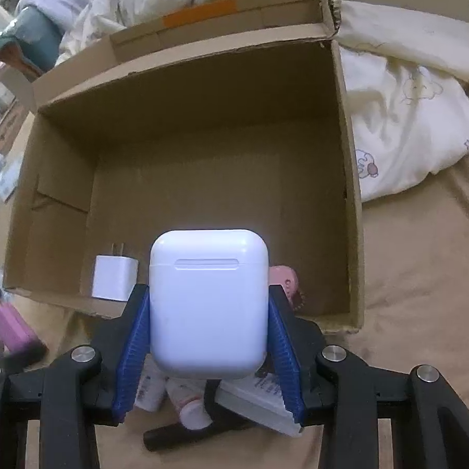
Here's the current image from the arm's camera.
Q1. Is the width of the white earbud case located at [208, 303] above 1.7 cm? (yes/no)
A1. Yes

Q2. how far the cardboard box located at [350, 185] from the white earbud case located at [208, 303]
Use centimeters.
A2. 11.2 cm

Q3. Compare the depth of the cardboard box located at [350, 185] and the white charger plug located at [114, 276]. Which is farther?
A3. The white charger plug

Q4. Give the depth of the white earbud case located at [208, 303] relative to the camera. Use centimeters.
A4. 10.4 cm

